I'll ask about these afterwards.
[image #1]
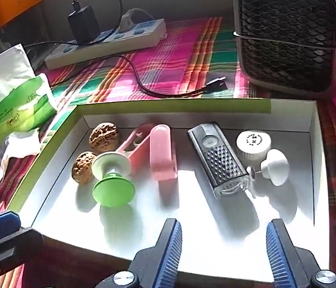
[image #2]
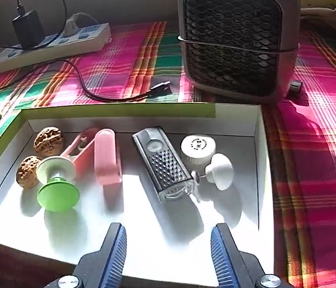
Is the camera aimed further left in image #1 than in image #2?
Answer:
yes
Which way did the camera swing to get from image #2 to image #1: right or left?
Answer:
left
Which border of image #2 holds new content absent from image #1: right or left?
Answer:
right
